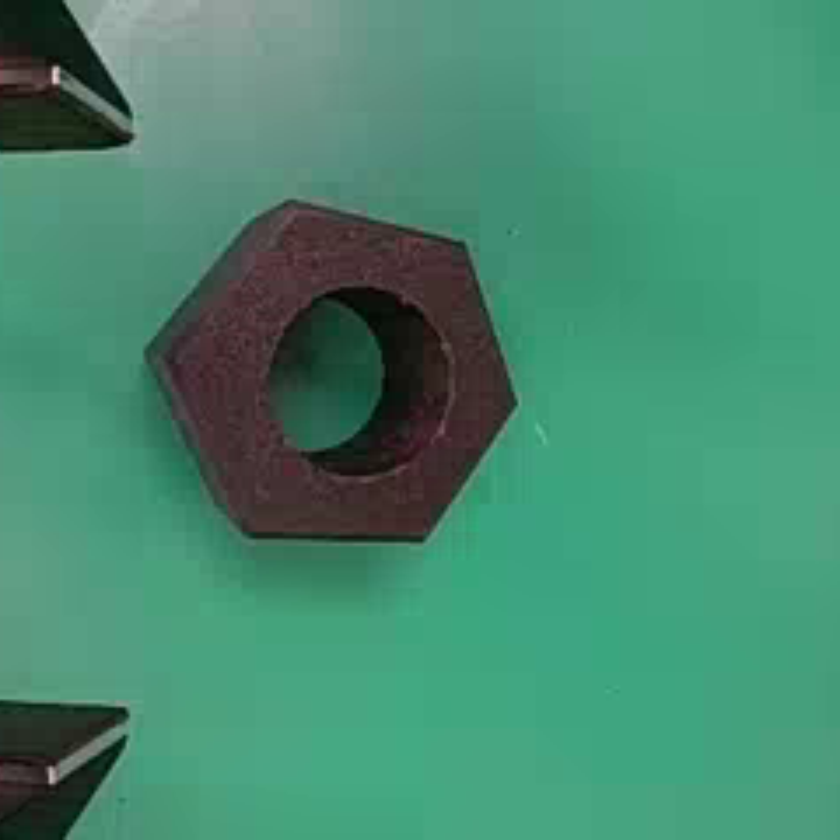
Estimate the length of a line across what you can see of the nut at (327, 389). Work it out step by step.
Actual size ≈ 9.2 cm
Opposite edges: (232, 517), (440, 240)
Apparent size = √((440 - 232)² + (517 - 240)²) = 346 px
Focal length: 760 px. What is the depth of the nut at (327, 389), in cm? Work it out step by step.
Depth = focal length × actual size / apparent size = 760 × 9.2 / 346 = 20.2 cm
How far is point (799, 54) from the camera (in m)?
0.34
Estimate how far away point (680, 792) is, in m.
0.35
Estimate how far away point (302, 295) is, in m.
0.19
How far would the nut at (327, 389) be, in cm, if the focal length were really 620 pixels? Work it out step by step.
Depth = focal length × actual size / apparent size = 620 × 9.2 / 346 = 16.5 cm
